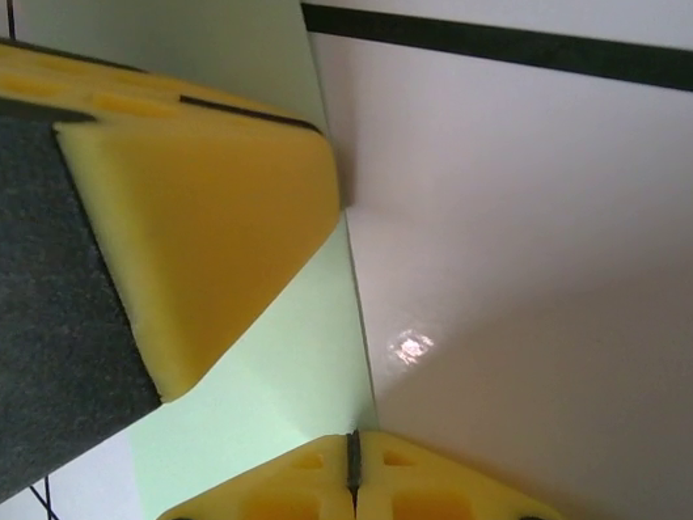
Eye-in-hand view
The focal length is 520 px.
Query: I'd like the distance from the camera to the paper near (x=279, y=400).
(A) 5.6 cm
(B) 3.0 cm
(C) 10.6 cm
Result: (C)
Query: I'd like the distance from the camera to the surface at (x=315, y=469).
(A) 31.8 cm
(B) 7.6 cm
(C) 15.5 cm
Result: (B)
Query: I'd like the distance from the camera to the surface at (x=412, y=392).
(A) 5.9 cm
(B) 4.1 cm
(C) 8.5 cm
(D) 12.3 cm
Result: (C)
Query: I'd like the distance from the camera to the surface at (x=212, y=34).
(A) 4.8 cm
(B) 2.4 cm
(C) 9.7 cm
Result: (C)
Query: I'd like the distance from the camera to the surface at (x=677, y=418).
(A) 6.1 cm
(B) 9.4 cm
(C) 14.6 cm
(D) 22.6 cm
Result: (A)
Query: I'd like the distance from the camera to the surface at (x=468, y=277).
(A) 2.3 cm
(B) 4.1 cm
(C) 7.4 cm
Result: (C)
